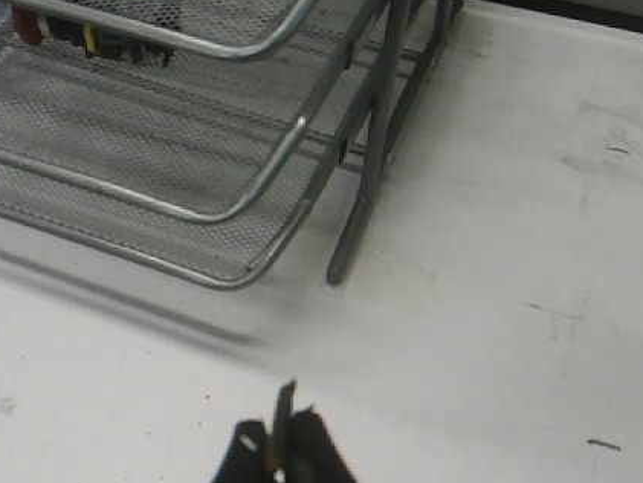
Tell me the distance between the camera and the spot at pixel (92, 298).
Answer: 40.2 cm
Tell me the distance between the camera and the spot at pixel (448, 142).
Answer: 50.1 cm
Tell me the distance between the camera and the spot at pixel (440, 55).
Answer: 55.3 cm
Tell me the distance between the camera and the spot at pixel (289, 17).
Answer: 28.9 cm
Tell me the distance between the camera and the spot at pixel (243, 349).
Answer: 38.9 cm
Tell me the distance between the camera and the spot at pixel (399, 259).
Answer: 43.6 cm
